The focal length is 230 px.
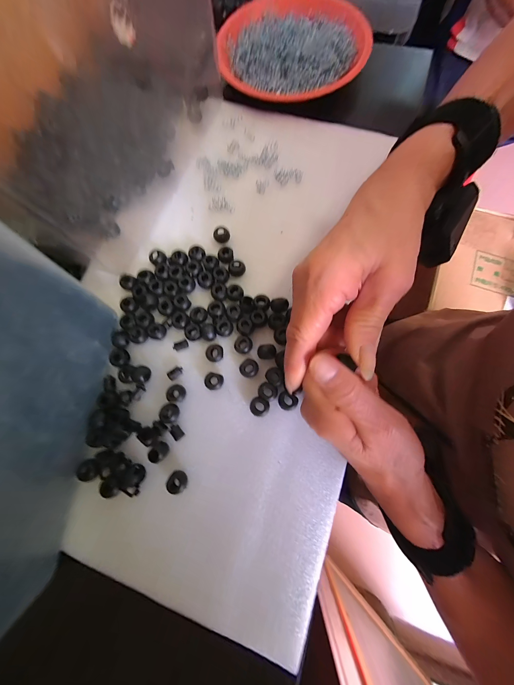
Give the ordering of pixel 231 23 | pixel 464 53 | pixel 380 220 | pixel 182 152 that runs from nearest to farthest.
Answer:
pixel 380 220 < pixel 182 152 < pixel 231 23 < pixel 464 53

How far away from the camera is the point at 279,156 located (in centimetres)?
30.7

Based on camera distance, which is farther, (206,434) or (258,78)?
(258,78)

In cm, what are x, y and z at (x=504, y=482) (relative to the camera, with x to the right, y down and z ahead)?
(20.5, 11.6, 19.4)

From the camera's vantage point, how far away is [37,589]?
0.21 meters

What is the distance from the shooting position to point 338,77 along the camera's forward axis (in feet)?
1.09

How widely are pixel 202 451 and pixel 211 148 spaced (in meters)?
0.38

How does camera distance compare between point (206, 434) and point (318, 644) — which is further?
point (318, 644)

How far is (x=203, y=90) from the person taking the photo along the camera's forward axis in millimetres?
335

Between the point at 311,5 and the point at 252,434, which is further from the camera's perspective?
the point at 311,5

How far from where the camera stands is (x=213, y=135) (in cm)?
32.6

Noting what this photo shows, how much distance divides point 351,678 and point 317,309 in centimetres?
79.7

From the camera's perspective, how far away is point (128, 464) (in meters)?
0.23

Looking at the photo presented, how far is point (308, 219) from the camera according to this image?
28.2cm

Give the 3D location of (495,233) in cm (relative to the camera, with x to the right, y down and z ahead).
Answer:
(69.5, -31.8, 68.1)

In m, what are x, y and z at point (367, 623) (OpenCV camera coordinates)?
(0.493, 1.251, 1.041)

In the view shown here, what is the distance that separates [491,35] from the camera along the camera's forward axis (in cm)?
61.2

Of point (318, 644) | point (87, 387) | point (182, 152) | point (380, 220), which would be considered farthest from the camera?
point (318, 644)

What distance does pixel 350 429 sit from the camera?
0.15 m

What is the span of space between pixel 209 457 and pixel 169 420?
0.05 meters

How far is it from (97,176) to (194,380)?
289 mm

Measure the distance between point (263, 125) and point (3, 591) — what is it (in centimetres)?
57.3

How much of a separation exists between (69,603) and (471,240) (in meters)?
1.13
